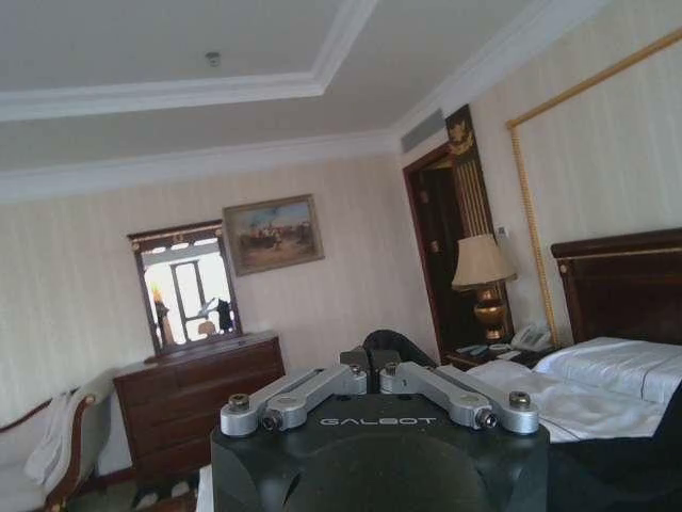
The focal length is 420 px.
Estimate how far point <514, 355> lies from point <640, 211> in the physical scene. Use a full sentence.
The distance from point <640, 211> to point <514, 355> is 0.98 m.
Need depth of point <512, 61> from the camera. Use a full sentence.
The depth of point <512, 61> is 2.48 m.
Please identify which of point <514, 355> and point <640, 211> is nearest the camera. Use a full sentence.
Weighing point <514, 355> against point <640, 211> for camera distance, the nearer is point <640, 211>.
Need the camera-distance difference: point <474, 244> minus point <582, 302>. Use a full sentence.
Subtracting the depth of point <582, 302> from that of point <474, 244> gives 0.43 m.
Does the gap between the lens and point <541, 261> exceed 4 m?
no
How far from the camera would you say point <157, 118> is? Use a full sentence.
From where the picture was taken, point <157, 118> is about 2.65 m away.
